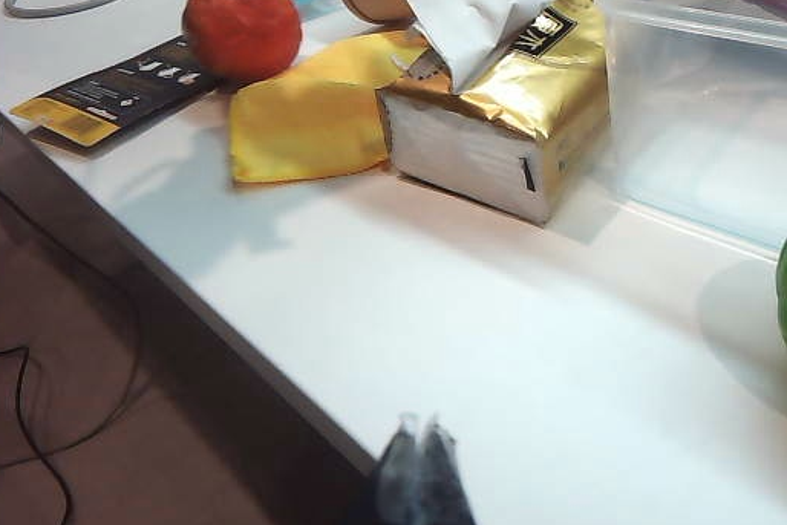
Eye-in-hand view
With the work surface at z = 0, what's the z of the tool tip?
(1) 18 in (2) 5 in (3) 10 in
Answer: 2
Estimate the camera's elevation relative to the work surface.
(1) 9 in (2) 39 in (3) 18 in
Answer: 1
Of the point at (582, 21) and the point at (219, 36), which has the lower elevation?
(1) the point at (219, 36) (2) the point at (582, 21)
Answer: 1
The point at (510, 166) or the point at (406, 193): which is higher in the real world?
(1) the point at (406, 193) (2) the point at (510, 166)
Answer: 2
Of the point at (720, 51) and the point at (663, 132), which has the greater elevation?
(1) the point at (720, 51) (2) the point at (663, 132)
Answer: 1
